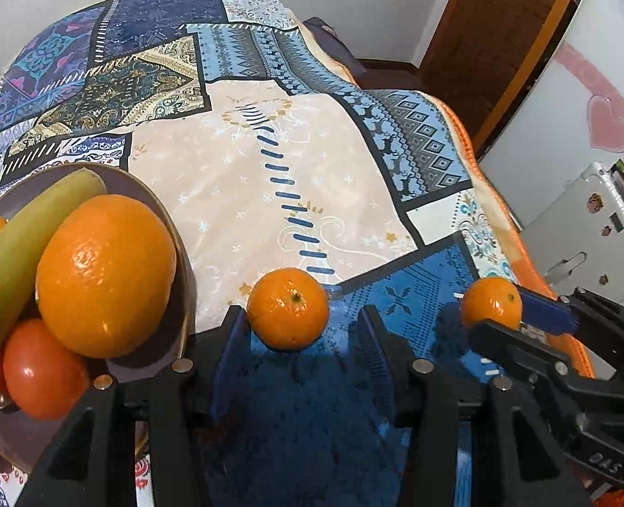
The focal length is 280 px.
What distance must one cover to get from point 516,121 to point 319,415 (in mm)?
1252

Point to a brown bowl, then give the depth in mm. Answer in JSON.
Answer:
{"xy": [158, 202], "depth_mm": 135}

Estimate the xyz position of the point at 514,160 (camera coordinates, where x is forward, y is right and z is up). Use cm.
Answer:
(90.8, 86.1, 38.1)

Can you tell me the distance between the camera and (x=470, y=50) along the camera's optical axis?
1.229m

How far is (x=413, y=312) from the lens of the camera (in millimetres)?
153

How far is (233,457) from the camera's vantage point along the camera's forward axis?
0.326ft

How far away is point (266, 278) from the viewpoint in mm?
122

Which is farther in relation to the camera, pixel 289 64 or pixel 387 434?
pixel 289 64

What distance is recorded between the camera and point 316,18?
1107 mm

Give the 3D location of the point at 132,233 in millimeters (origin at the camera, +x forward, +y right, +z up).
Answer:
(83, -62, 6)

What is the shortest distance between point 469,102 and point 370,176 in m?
1.848

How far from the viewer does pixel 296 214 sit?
0.531 ft

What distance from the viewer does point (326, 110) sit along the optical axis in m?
0.184

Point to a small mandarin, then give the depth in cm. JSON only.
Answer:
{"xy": [288, 309], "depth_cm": 11.3}

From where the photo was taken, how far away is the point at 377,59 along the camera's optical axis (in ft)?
5.232

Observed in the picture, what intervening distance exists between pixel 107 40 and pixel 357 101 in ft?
1.272

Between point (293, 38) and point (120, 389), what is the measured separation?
1.611ft

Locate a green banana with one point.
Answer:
(21, 262)

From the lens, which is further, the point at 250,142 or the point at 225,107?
the point at 225,107

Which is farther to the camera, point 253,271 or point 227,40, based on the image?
point 227,40
